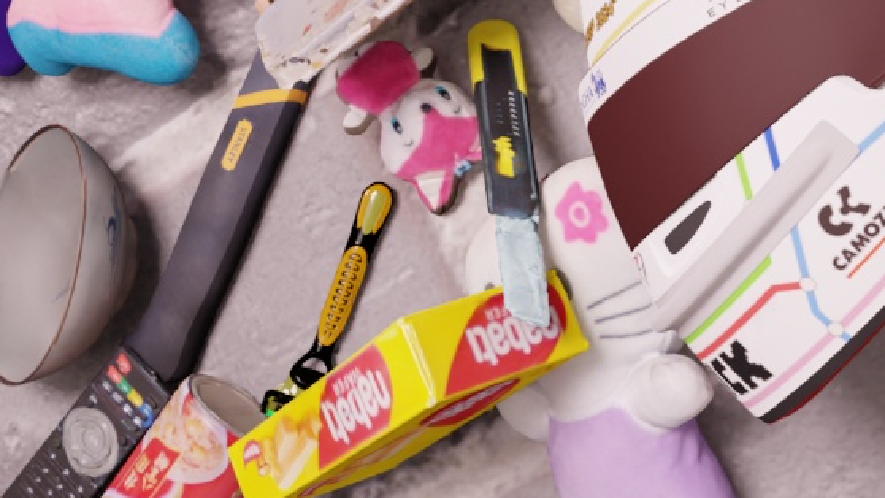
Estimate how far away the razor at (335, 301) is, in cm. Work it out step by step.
Opposite edges: (385, 183), (273, 413)
Real size across the line of sight ~ 14.3 cm
Size in pixels = sqrt((385 - 273)**2 + (413 - 183)**2) = 256 px
Focal length ~ 1460 px
Depth = focal length * real size / size in pixels = 1460 * 14.3 / 256 = 81.6 cm
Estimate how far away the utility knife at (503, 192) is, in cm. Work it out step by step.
Opposite edges: (491, 18), (528, 324)
Real size across the line of sight ~ 14.9 cm
Size in pixels = sqrt((528 - 491)**2 + (324 - 18)**2) = 308 px
Depth = focal length * real size / size in pixels = 1460 * 14.9 / 308 = 70.6 cm
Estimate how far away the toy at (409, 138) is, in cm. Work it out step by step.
Opposite edges: (355, 55), (471, 172)
Real size across the line of sight ~ 8.8 cm
Size in pixels = sqrt((471 - 355)**2 + (172 - 55)**2) = 165 px
Depth = focal length * real size / size in pixels = 1460 * 8.8 / 165 = 77.9 cm
